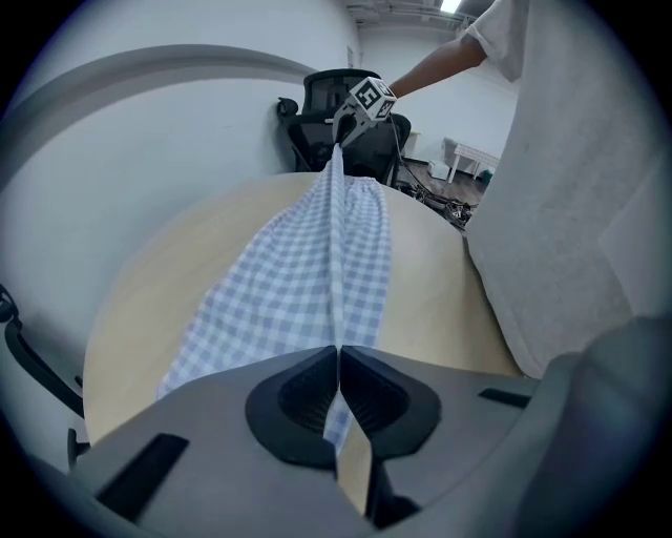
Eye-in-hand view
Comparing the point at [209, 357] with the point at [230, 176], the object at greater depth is the point at [230, 176].
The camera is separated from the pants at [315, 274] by 22.1 cm.
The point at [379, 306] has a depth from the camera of 19.4 cm.
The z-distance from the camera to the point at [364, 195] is 36.6 cm.
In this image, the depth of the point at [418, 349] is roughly 15.9 cm.
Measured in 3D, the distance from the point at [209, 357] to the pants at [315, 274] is 17.5 cm.
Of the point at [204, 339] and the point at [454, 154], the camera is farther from the point at [454, 154].
